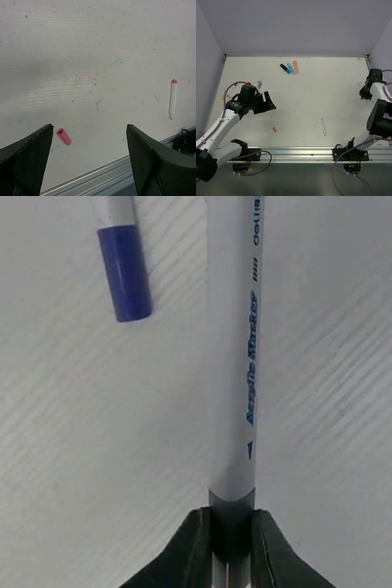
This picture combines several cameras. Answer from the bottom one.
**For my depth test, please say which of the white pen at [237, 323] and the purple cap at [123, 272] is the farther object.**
the purple cap

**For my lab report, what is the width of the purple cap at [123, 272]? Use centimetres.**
roughly 1.4 centimeters

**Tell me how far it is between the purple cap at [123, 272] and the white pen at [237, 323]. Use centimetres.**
roughly 7.8 centimeters

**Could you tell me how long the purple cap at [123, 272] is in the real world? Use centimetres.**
roughly 3.2 centimeters

